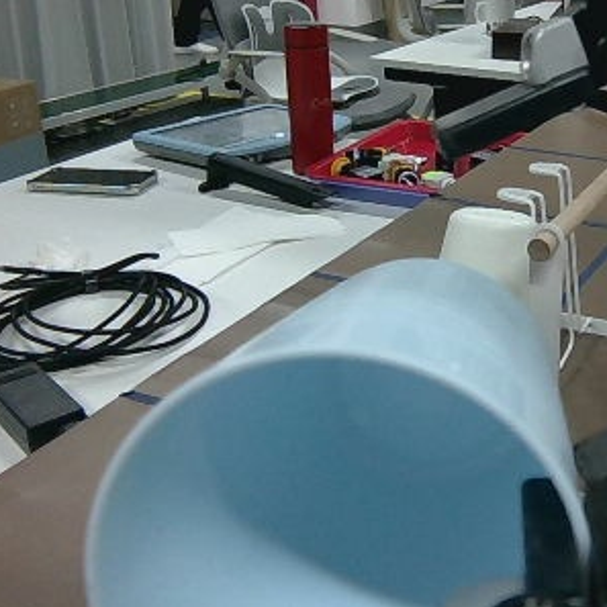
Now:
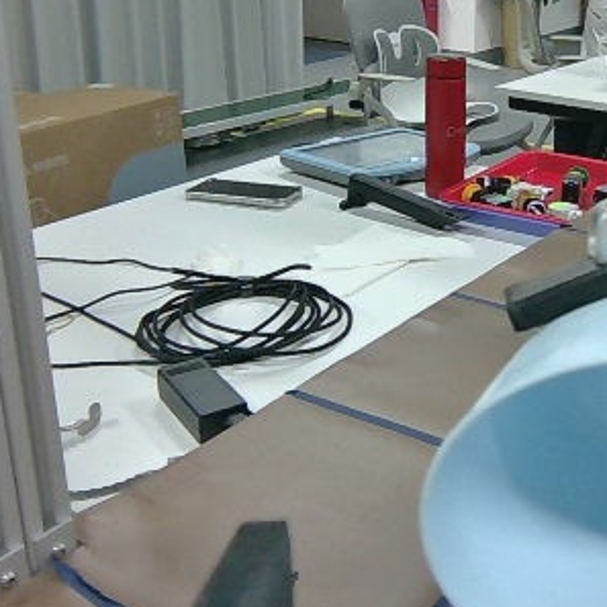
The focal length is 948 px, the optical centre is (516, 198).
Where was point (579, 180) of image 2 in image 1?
[453, 149]
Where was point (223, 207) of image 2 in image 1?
[70, 197]
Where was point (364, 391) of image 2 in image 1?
hidden
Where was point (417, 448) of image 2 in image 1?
hidden
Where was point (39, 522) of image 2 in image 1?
out of view
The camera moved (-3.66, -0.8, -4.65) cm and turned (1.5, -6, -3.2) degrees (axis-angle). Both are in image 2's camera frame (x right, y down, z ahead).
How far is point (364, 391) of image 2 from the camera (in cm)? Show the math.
Same point in image 1: hidden, so can't triangulate
Depth ≈ 74.0 cm
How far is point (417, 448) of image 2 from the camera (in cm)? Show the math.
Same point in image 1: hidden, so can't triangulate
Depth ≈ 67.2 cm
